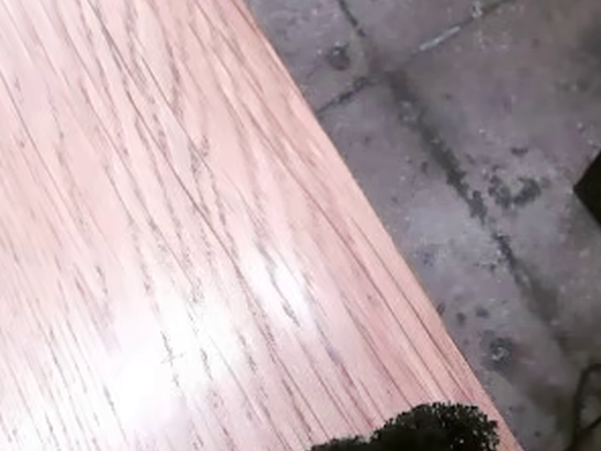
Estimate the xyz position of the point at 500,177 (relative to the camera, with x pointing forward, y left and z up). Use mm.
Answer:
(460, -135, 32)

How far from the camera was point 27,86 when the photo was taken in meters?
0.14

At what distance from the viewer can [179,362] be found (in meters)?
0.11

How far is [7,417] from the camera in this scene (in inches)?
4.54

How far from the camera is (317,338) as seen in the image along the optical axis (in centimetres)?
11.3

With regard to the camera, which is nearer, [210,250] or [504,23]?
[210,250]

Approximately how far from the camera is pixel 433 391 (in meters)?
0.11

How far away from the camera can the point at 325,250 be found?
11.7cm

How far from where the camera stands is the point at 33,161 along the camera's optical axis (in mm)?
130

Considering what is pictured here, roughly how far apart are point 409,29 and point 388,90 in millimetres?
51

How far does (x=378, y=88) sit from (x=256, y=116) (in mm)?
377

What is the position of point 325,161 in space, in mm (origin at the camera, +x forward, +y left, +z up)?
(122, -5, 11)

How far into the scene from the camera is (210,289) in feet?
0.39

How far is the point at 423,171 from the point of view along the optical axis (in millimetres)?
468

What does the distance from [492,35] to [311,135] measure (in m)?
0.41

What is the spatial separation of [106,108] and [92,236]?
2.5 centimetres

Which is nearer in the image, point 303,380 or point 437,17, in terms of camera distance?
point 303,380

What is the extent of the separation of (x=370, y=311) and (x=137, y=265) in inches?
1.62

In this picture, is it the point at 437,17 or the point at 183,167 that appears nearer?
the point at 183,167

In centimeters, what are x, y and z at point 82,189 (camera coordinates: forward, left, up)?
(12.7, 4.0, 0.7)
